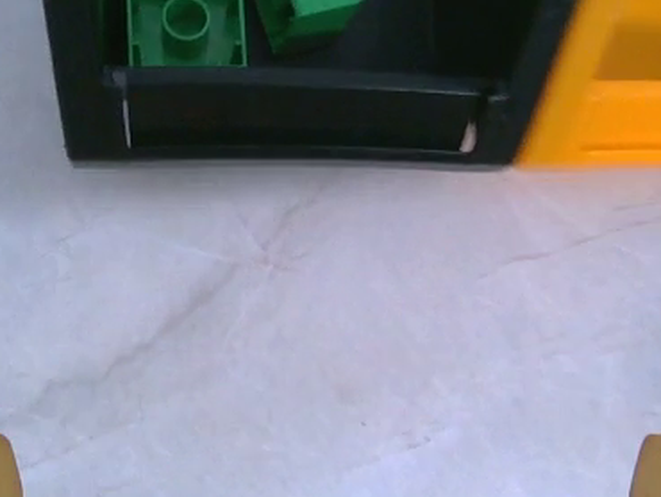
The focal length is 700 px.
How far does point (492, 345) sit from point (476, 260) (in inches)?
1.08

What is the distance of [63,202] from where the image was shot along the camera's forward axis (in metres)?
0.201

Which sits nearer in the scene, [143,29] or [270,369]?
[143,29]

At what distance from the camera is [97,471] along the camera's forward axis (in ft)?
0.644

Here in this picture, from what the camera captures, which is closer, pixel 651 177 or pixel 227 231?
pixel 227 231

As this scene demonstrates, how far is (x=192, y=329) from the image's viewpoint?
205mm

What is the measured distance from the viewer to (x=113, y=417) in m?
0.198

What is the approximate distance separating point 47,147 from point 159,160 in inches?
1.76

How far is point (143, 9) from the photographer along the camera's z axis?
0.614 feet

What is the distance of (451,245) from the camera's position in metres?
0.224

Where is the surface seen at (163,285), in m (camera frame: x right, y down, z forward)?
(-0.049, 0.010, 0.204)

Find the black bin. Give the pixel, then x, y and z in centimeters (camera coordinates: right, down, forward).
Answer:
(297, 127), at (-0.9, -3.1, 18.0)

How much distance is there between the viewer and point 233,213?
21.1 cm

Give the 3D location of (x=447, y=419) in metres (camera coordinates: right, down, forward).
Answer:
(0.036, 0.052, 0.219)

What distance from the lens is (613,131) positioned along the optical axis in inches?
7.67

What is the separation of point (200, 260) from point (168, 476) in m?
0.062

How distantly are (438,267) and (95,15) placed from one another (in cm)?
12.5

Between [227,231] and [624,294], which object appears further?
[624,294]
